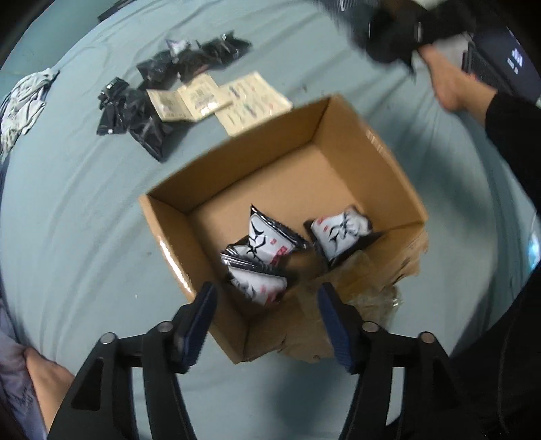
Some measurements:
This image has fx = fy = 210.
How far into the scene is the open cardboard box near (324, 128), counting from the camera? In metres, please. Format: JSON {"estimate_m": 0.18}
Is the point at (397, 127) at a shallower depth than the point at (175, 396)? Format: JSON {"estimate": false}
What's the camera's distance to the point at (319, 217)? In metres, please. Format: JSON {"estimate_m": 0.20}
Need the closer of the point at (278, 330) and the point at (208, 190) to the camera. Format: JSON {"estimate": "point at (278, 330)"}
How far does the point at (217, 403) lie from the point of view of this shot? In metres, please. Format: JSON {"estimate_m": 0.18}
